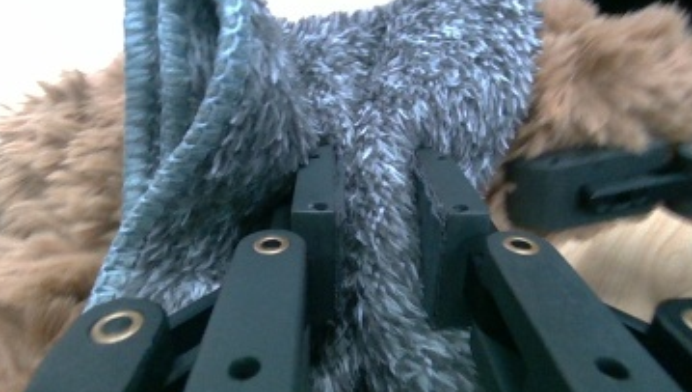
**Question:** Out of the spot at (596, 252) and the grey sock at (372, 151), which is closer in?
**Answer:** grey sock at (372, 151)

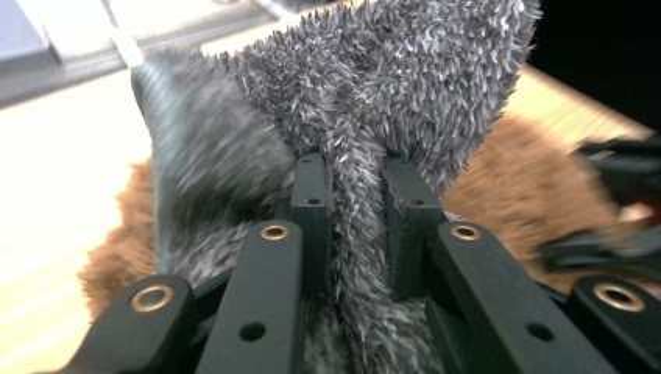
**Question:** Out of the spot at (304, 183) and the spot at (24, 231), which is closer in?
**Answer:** spot at (304, 183)

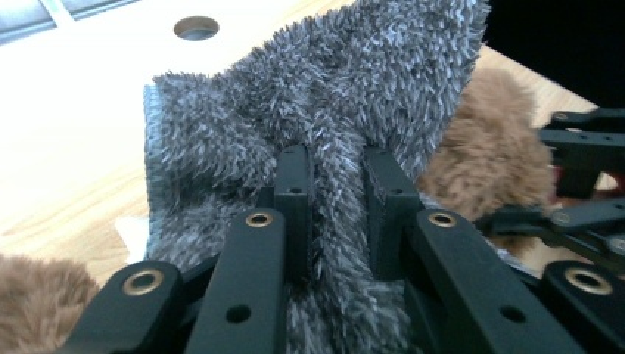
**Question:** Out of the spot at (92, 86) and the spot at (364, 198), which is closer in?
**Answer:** spot at (364, 198)

